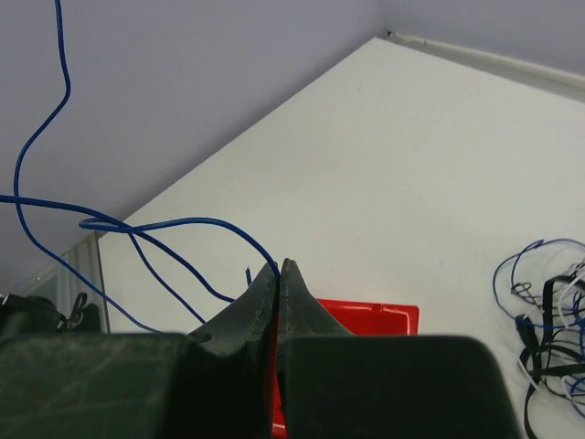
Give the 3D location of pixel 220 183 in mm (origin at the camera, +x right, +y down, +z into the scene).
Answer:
(-132, -69, 649)

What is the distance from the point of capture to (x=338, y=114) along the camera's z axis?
0.632 metres

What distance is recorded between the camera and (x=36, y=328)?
427 mm

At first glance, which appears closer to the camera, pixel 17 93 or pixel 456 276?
pixel 456 276

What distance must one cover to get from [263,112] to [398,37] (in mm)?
314

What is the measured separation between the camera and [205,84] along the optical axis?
0.656m

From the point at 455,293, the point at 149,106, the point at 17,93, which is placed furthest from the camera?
the point at 149,106

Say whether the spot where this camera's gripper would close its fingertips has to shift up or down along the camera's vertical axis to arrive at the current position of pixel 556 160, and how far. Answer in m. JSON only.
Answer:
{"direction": "up", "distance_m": 0.090}

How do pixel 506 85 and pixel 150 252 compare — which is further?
pixel 150 252

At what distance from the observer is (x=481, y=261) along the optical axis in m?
0.380

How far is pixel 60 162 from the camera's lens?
614 mm

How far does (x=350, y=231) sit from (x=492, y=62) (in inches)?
14.53

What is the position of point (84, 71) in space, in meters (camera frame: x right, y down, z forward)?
(-0.328, -0.235, 0.558)

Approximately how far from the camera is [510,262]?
1.204 feet

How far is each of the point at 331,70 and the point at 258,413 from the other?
29.56 inches

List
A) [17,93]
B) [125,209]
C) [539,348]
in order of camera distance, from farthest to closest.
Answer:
[125,209], [17,93], [539,348]

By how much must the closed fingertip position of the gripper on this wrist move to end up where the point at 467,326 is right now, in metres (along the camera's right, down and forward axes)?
(0.173, 0.082, 0.198)

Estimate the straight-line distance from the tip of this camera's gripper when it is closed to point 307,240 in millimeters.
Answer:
343

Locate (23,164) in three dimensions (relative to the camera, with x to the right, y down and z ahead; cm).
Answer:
(-44.7, -9.6, 58.9)

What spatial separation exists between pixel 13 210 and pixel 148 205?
22.2cm

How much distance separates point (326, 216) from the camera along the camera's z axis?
0.503 m

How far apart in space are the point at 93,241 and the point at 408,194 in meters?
0.602

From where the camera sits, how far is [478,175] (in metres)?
0.444

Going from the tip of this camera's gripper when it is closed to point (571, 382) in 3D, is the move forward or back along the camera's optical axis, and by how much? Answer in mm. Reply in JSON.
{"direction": "forward", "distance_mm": 141}

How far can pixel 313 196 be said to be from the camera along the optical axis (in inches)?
21.10

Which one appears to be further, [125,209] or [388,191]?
[125,209]

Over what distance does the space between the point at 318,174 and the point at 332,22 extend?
0.351 metres
